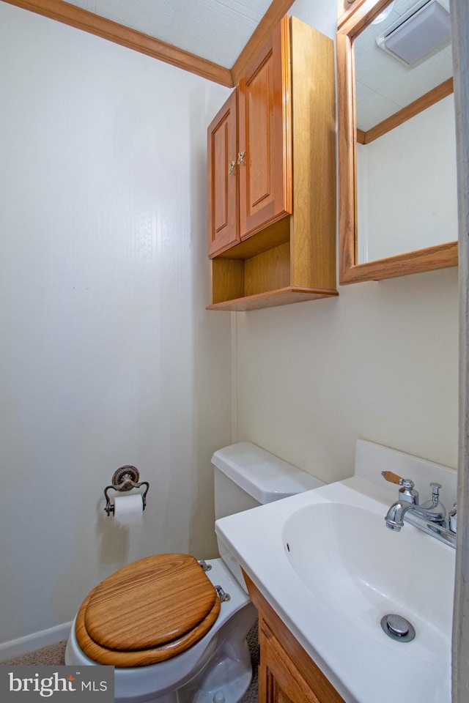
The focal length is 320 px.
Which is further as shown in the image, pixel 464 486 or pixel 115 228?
pixel 115 228

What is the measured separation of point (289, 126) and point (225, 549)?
142cm

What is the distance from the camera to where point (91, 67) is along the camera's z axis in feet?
4.39

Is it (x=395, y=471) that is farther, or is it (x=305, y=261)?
(x=305, y=261)

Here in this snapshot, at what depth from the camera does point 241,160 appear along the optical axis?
1.16 metres

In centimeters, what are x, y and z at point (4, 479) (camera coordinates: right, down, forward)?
(-87, 48, 121)

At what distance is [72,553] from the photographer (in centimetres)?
130

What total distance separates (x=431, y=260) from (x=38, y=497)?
1.53 m

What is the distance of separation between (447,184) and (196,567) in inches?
51.3

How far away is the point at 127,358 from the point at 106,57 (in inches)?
50.7

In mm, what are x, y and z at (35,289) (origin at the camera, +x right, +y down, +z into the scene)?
(-782, -243, 1256)

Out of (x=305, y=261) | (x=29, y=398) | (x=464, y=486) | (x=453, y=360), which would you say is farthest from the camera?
(x=29, y=398)

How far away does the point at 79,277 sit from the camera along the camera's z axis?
1322 millimetres

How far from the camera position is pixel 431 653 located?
57 cm

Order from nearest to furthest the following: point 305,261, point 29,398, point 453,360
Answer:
1. point 453,360
2. point 305,261
3. point 29,398

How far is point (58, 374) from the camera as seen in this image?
4.24ft

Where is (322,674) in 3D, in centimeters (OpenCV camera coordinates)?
(13, 46, 46)

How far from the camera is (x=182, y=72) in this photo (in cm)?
150

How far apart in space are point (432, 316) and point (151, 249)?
116cm

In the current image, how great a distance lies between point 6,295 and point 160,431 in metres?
0.83

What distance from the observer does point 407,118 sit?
790 millimetres

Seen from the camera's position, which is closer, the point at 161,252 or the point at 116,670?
the point at 116,670

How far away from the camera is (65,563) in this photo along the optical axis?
4.23 feet
